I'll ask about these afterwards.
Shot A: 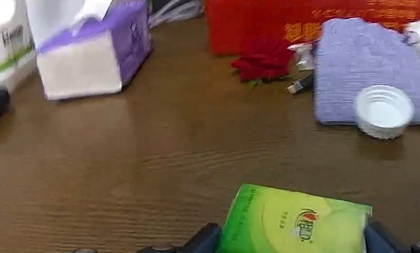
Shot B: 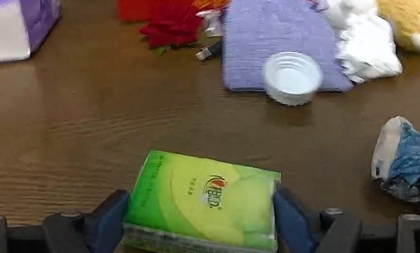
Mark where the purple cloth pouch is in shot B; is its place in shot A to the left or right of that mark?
right
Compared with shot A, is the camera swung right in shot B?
yes
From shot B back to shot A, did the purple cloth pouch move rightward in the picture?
yes
